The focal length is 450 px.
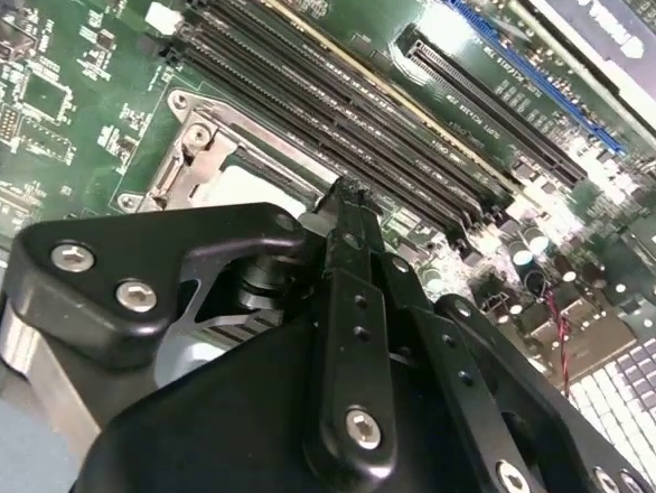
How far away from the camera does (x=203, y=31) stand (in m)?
0.151

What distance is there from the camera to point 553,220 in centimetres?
20.0

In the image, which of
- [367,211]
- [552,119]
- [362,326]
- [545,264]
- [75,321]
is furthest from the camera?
[545,264]

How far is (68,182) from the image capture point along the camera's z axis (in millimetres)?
191

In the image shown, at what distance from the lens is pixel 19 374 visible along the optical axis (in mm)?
74

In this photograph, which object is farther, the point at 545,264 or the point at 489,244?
the point at 545,264

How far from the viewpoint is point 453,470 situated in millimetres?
69

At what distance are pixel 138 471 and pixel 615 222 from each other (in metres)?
0.215

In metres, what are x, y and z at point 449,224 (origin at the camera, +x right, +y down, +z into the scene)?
(0.053, -0.010, 0.197)

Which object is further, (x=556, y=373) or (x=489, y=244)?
(x=556, y=373)

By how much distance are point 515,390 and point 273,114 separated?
0.412ft

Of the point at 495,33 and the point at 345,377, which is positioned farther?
the point at 495,33

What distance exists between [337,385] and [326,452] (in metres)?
0.011

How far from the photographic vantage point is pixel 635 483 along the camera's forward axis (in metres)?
0.082

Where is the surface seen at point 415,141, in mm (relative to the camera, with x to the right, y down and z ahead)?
(35, -41, 175)

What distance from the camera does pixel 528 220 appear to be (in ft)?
0.656

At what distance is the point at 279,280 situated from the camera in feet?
0.359

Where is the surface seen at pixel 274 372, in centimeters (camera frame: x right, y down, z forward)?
(-0.9, 2.1, 7.4)

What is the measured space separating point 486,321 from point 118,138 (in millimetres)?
155

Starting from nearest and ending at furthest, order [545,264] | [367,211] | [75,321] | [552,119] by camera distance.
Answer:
[75,321] < [367,211] < [552,119] < [545,264]

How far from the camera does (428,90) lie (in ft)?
0.546

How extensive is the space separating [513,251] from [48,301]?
18.9cm

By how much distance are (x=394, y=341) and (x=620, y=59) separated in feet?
0.254
